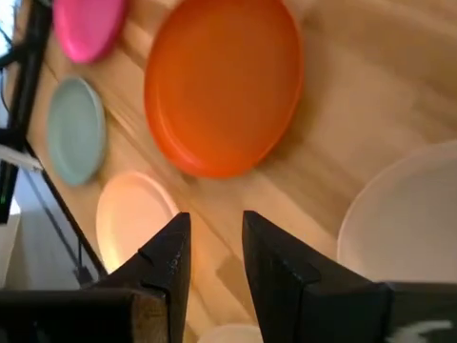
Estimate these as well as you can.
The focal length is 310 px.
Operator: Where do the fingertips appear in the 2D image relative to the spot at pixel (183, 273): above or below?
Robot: above
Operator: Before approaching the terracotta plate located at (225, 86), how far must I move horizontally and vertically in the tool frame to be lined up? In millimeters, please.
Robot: 29 millimeters to the right, 27 millimeters up
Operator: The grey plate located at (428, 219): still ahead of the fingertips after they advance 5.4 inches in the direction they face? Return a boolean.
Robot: false
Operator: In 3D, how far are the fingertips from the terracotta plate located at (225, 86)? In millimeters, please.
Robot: approx. 246 millimeters
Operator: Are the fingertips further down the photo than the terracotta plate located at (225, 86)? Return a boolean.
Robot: true
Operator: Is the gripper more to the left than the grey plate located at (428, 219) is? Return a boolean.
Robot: true
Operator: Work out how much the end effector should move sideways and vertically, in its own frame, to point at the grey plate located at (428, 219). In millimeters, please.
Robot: 167 millimeters to the right, 55 millimeters down
